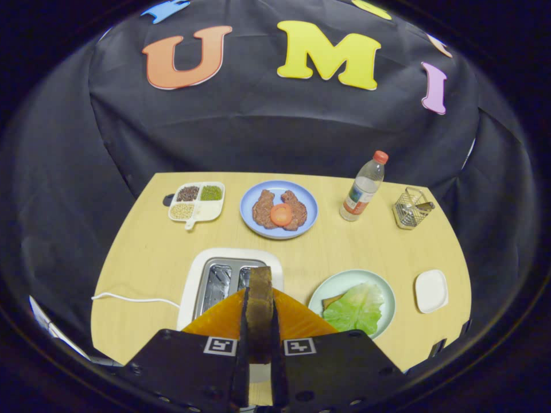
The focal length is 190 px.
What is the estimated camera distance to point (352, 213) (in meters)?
0.48

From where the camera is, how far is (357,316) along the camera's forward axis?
28.3 cm

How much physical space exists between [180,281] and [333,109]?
0.76 m

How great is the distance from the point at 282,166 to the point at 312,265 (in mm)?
488

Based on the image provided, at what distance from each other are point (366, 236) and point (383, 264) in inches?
4.16

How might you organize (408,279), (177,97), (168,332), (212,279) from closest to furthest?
(168,332), (212,279), (408,279), (177,97)

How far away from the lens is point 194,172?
618 millimetres

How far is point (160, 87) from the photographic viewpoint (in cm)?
41.0

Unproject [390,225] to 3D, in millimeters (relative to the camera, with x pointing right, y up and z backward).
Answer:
(366, -67, -503)

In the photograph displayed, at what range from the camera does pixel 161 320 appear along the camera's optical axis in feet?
0.82

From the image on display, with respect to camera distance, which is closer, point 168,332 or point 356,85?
point 168,332

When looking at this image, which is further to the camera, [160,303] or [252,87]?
[252,87]

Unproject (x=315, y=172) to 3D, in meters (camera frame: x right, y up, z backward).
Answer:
(0.175, 0.165, -0.771)

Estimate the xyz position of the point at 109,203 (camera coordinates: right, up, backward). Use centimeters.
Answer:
(-72.0, 2.2, -56.2)

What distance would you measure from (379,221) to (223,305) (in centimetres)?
54.7

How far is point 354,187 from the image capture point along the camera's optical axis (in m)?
0.44

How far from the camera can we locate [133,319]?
228 millimetres

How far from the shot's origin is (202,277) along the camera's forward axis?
0.668 ft

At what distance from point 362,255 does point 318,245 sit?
4.89 inches

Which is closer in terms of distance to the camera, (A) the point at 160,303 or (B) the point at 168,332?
(B) the point at 168,332

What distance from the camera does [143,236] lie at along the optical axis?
1.319 ft

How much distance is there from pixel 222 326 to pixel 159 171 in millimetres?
800

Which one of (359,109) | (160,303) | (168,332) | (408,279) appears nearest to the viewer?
(168,332)
